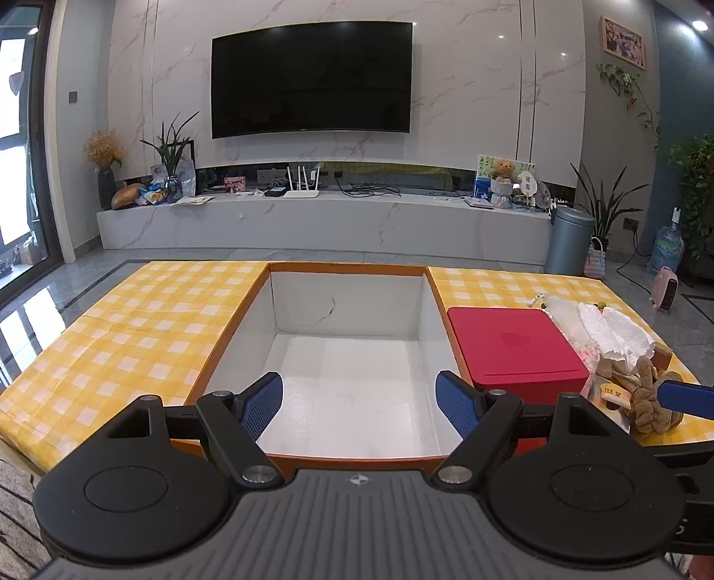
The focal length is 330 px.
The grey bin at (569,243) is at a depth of 5.1 ft.
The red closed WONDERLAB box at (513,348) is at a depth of 0.9 ft.
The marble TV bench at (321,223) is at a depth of 6.1 ft.
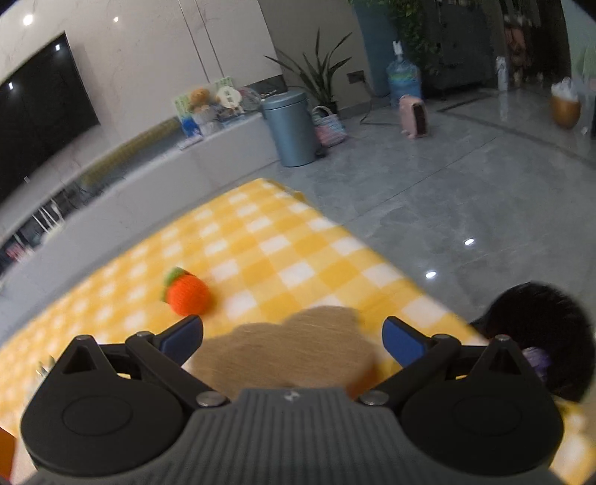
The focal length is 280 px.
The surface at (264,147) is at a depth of 5.2 ft.
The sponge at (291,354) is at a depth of 0.5 ft.
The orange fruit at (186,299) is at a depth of 0.8 ft.
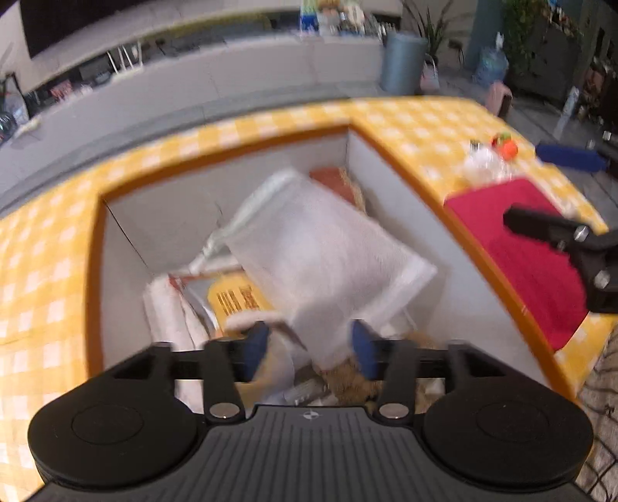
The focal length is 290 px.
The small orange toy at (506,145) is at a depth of 1.3 ft.
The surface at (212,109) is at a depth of 4.4 ft.
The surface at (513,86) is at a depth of 6.1 ft.
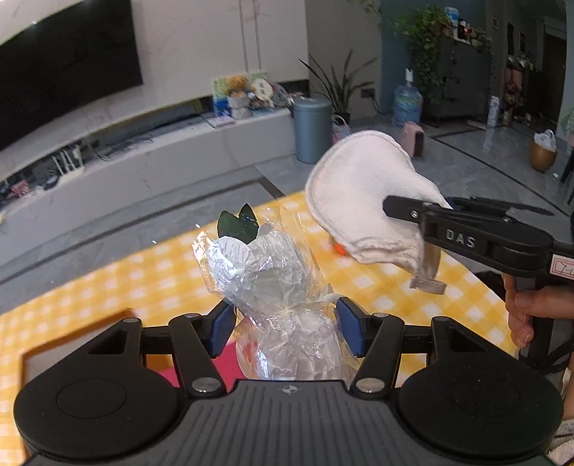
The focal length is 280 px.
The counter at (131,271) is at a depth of 1.6 ft.
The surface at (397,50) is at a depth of 6.7 ft.
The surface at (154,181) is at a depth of 5.1 ft.
